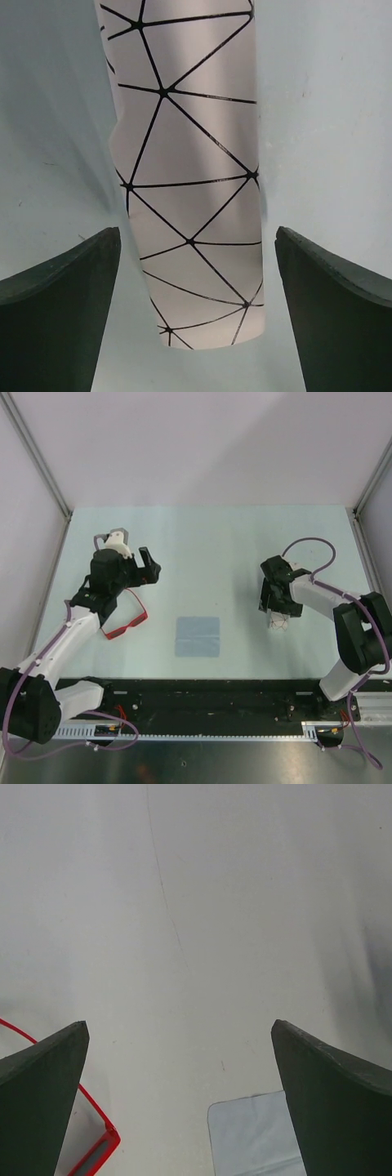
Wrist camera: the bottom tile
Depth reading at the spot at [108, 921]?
About 334 mm
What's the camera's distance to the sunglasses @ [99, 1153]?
About 255 mm
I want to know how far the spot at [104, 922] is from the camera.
About 332 mm
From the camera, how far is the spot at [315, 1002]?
About 407 mm
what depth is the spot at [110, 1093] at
About 293 mm
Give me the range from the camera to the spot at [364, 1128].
About 75 mm
